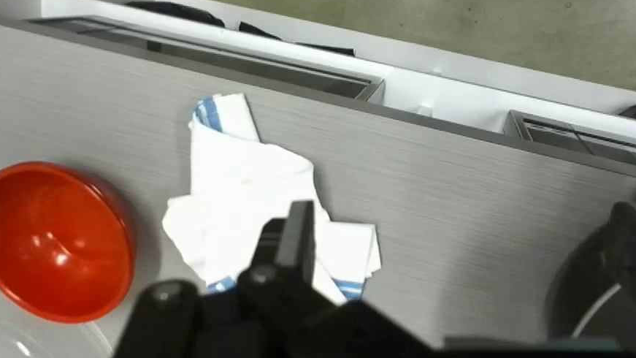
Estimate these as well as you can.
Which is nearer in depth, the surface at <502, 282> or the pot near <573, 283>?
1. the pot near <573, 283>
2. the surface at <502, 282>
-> 1. the pot near <573, 283>
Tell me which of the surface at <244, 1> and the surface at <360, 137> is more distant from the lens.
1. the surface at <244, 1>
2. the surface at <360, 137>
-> 1. the surface at <244, 1>
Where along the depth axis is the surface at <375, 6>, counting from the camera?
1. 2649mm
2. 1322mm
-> 2. 1322mm
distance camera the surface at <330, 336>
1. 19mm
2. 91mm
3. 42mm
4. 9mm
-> 2. 91mm
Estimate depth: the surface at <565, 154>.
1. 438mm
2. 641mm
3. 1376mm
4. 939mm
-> 1. 438mm
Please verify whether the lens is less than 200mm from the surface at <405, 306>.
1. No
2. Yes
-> 1. No
